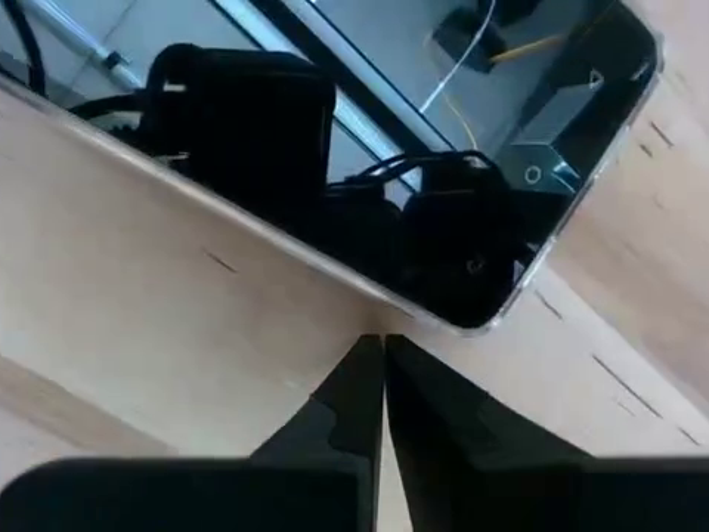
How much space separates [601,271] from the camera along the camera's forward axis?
120 millimetres

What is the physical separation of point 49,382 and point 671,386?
0.158 meters

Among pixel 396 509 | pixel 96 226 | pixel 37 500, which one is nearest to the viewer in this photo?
pixel 37 500

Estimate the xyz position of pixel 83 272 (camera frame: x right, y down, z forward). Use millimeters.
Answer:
(-55, 1, 94)

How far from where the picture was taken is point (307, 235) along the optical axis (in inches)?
3.89

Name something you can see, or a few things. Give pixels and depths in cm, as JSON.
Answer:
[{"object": "phone", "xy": [452, 148], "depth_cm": 10.1}]

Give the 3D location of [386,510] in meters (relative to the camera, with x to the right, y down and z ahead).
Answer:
(0.008, 0.064, 0.124)

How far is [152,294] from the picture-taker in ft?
0.319

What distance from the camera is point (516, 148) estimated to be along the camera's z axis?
0.341 feet

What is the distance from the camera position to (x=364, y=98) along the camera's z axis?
0.310 feet

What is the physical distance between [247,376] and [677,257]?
0.111m

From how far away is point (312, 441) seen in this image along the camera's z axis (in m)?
0.060

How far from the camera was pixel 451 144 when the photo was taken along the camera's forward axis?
0.330 ft

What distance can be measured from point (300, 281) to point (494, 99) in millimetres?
56

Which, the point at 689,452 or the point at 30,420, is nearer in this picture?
the point at 30,420

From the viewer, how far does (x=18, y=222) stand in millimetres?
89

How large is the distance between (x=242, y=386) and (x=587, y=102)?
98 millimetres

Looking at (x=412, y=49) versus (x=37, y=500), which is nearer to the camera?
(x=37, y=500)
